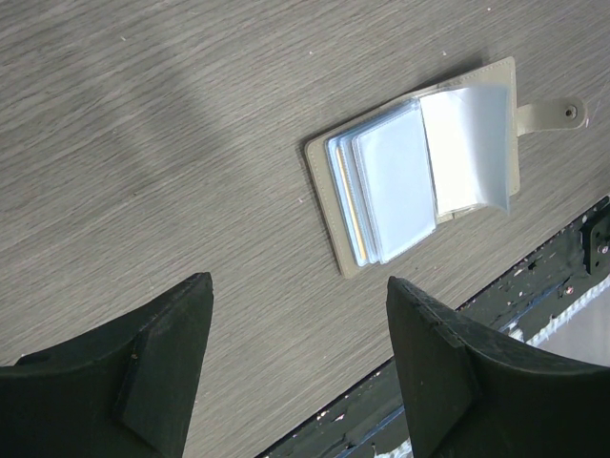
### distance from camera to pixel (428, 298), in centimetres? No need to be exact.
12 centimetres

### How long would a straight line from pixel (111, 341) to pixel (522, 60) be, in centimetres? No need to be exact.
33 centimetres

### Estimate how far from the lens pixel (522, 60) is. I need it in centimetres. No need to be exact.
31 centimetres

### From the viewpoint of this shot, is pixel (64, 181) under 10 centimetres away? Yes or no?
no

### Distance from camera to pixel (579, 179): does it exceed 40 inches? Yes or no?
no

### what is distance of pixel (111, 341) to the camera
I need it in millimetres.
84 millimetres

